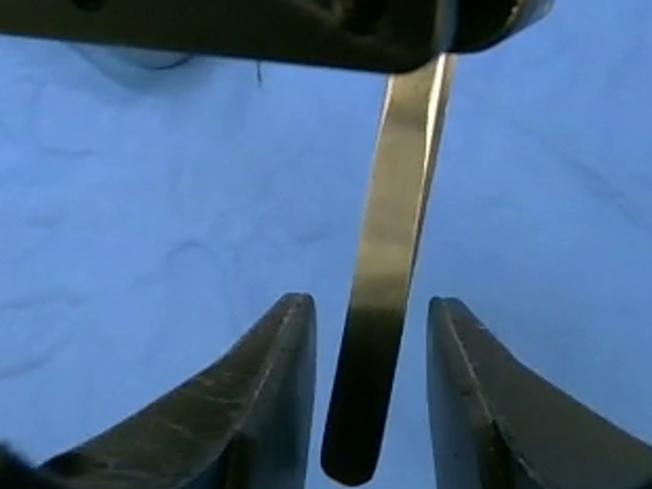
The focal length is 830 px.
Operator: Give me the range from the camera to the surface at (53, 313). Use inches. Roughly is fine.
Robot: ~14 inches.
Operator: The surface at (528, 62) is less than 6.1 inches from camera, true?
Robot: No.
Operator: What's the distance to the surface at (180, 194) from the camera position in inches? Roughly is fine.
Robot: ~14 inches.
